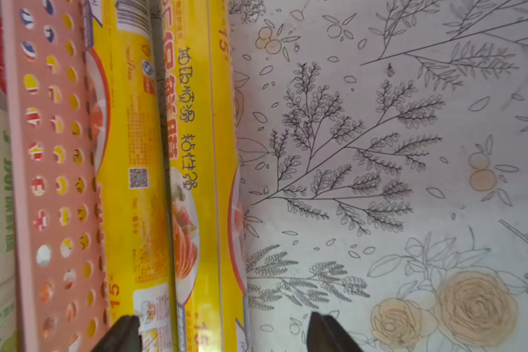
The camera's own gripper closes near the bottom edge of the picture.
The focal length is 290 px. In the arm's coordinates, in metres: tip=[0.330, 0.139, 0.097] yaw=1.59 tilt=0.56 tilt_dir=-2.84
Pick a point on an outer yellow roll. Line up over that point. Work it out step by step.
Outer yellow roll: pixel (202, 143)
Going straight down, the gripper lands at: (243, 283)
Error right in the image ≈ -0.020 m
Error up in the image ≈ 0.069 m
Image right, in the arm's axes = (cos(yaw), sin(yaw)) = (cos(1.59), sin(1.59)) = (-0.019, 1.000)
Image up, in the arm's axes = (-sin(yaw), cos(yaw)) = (-1.000, -0.019)
Move = error right × image right + error up × image up = -0.020 × (-0.019, 1.000) + 0.069 × (-1.000, -0.019) = (-0.069, -0.021) m
Target = tip + move = (0.330, 0.139) + (-0.069, -0.021) = (0.261, 0.118) m
Length of the move = √((-0.069)² + (-0.021)²) = 0.072 m
Lined up before the move (within 0.02 m)? 0.072 ≥ 0.02, so no
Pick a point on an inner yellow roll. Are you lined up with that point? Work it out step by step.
Inner yellow roll: pixel (123, 119)
Going straight down, the gripper lands at: (243, 283)
Error right in the image ≈ -0.066 m
Error up in the image ≈ 0.083 m
Image right, in the arm's axes = (cos(yaw), sin(yaw)) = (cos(1.59), sin(1.59)) = (-0.019, 1.000)
Image up, in the arm's axes = (-sin(yaw), cos(yaw)) = (-1.000, -0.019)
Move = error right × image right + error up × image up = -0.066 × (-0.019, 1.000) + 0.083 × (-1.000, -0.019) = (-0.082, -0.068) m
Target = tip + move = (0.330, 0.139) + (-0.082, -0.068) = (0.248, 0.071) m
Length of the move = √((-0.082)² + (-0.068)²) = 0.107 m
Lined up (within 0.02 m)? 0.107 ≥ 0.02, so no
